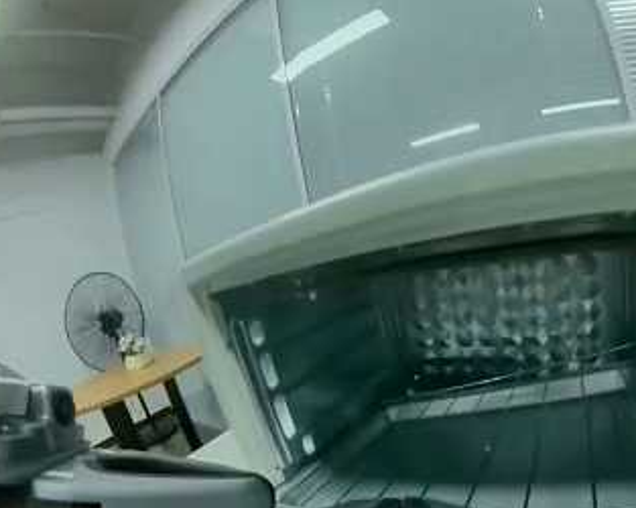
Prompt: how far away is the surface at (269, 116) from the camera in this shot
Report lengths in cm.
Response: roughly 135.0 cm

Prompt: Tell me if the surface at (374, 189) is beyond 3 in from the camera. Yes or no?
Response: yes

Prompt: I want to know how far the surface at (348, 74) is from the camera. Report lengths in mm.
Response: roughly 1084 mm

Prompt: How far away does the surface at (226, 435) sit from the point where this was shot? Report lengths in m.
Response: roughly 0.500 m

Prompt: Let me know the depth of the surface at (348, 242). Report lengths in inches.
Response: roughly 5.7 in

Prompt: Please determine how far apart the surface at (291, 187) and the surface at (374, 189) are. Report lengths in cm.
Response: roughly 120.9 cm

